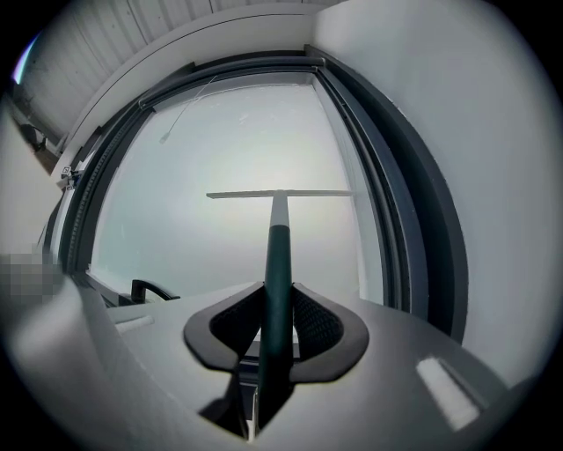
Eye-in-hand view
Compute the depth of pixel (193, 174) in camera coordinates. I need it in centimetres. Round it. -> 25 centimetres
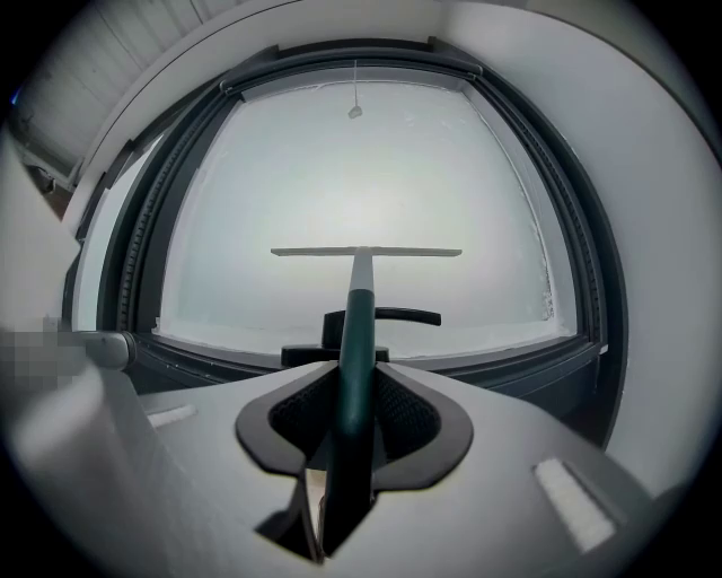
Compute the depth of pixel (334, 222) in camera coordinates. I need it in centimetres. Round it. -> 24 centimetres
